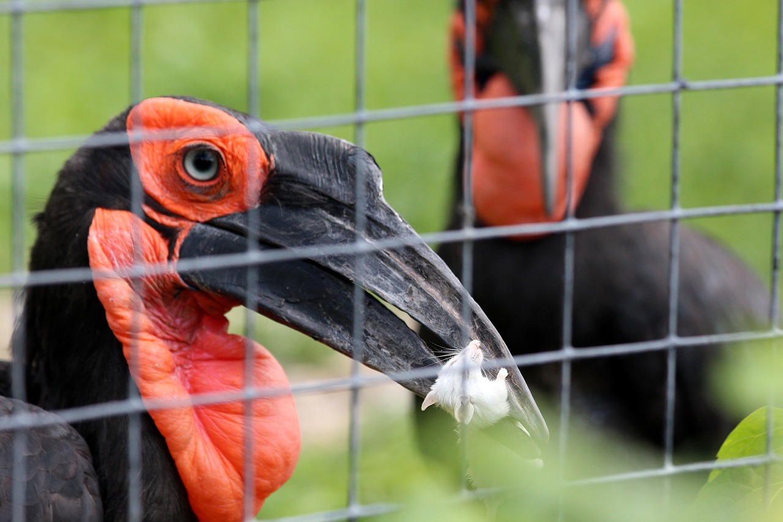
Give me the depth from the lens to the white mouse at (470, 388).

86.7 cm

